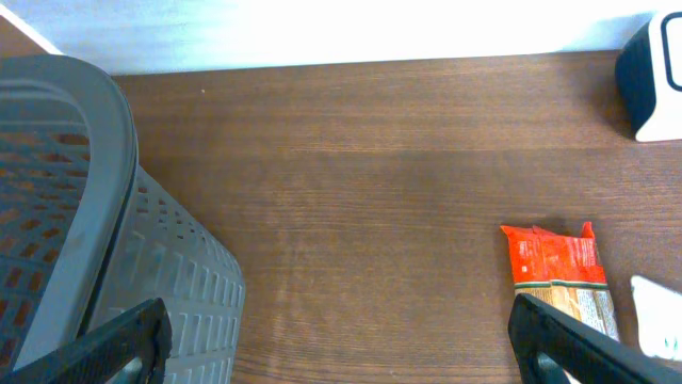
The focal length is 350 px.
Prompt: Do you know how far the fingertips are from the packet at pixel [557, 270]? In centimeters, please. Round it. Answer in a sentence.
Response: The straight-line distance between the gripper tips and the packet at pixel [557, 270] is 33 centimeters.

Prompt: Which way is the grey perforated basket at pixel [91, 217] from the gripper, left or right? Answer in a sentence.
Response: To center on the grey perforated basket at pixel [91, 217], the arm must translate left.

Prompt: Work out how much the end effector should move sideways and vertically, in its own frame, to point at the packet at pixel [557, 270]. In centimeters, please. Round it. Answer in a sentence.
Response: The in-plane displacement from the gripper axis to the packet at pixel [557, 270] amounts to 22 centimeters to the right and 15 centimeters down.

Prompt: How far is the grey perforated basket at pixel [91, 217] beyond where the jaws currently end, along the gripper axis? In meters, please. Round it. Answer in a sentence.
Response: The along-axis distance from the fingertips to the grey perforated basket at pixel [91, 217] works out to 0.05 meters.

